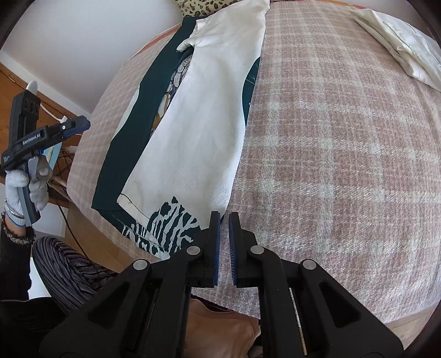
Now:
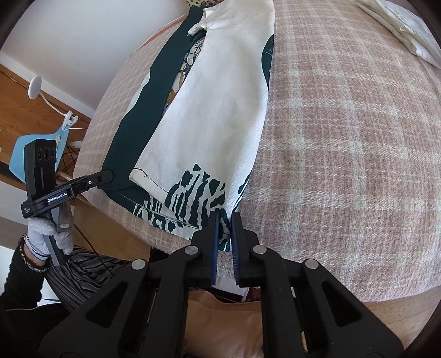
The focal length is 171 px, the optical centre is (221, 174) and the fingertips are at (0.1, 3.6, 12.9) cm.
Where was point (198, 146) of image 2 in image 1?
[177, 179]
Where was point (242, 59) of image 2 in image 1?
[224, 87]
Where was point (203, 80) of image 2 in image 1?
[186, 108]
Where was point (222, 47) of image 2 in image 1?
[206, 70]
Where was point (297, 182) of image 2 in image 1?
[263, 224]
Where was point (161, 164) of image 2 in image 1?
[144, 192]
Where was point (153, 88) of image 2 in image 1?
[140, 108]
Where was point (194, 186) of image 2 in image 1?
[171, 217]
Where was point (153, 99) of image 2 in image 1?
[141, 120]
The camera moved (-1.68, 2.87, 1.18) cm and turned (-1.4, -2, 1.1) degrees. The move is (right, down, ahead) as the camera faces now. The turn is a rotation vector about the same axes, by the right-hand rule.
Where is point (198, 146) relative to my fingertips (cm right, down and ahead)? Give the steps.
Same point in image 1: (177, 179)
Lens distortion: small
Without the rotation = (177, 179) rotated by (1.4, 2, -1.1) degrees = (183, 176)
Shift in y = 176 − 146 = 30 px
Pixels from centre = 176 − 174 = 2 px
Depth = (focal length × move down − pixels from centre × move ahead) / shift = (171 × 2.87 − 2 × 1.18) / 30 = (490.77 − 2.36) / 30 = 488.41 / 30 = 16.3 cm
Right of the camera = (x − centre x) × depth / focal length = (198 − 221) × 16.3 / 171 = -2.2 cm
Down from the camera = (y − centre y) × depth / focal length = (146 − 174) × 16.3 / 171 = -2.7 cm
Offset = (right, down, depth) − fingertips = (-2.2, -2.7, 16.3) − (0.1, 3.6, 12.9) = (-2.3, -6.3, 3.4) cm
Would closing now pinch that exact spot? no
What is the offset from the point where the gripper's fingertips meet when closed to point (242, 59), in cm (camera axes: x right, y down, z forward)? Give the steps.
Same point in image 1: (224, 87)
Lens distortion: too large to triangulate
Depth by eye ≈ 16.6 cm
Right of the camera ≈ 2.4 cm
Down from the camera ≈ -13.4 cm
Offset = (right, down, depth) − fingertips = (2.4, -13.4, 16.6) − (0.1, 3.6, 12.9) = (2.3, -17.0, 3.7) cm
Would closing now pinch that exact spot? no
